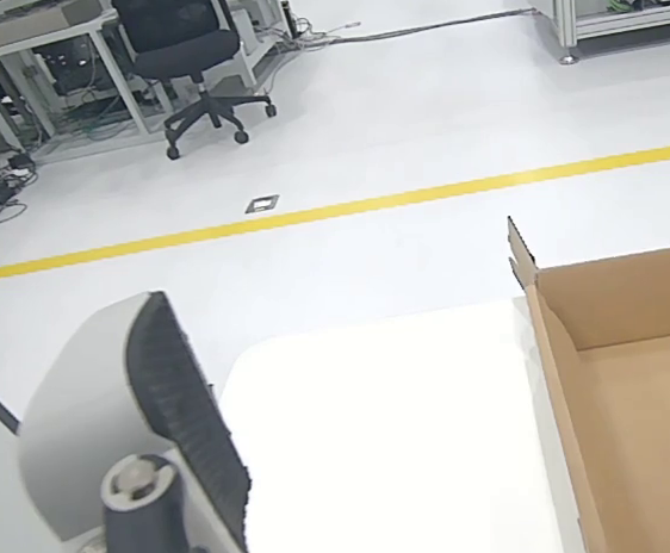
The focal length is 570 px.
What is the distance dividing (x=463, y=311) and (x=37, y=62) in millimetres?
4198

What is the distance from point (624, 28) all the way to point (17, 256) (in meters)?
3.011

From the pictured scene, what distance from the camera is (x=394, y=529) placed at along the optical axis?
0.335 m

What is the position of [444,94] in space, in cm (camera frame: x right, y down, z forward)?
(53.9, -90.6, 285.8)

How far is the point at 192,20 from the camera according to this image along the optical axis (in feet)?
10.167

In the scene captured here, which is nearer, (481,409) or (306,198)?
(481,409)

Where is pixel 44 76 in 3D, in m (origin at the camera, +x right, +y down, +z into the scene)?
(-1.835, -1.270, 4.130)

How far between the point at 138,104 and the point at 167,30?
0.860 metres

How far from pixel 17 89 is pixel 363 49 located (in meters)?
2.165

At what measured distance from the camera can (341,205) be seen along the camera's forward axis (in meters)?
2.257

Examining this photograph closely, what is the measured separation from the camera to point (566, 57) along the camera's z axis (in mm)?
2774

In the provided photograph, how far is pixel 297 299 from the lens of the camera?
1850 mm

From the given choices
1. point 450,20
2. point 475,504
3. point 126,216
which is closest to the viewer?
point 475,504

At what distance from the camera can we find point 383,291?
1.742 m

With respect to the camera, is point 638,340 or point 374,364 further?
point 374,364

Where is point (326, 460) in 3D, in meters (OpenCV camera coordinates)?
(-0.007, 0.127, 0.394)

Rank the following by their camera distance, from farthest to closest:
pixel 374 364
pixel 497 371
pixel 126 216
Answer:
pixel 126 216 → pixel 374 364 → pixel 497 371

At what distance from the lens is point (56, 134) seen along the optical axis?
13.294 feet

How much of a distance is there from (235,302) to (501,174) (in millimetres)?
1048

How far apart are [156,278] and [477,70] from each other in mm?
1916

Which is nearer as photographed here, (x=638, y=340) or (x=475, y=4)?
(x=638, y=340)

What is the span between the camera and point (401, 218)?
6.691ft

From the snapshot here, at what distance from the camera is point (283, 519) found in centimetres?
36.8
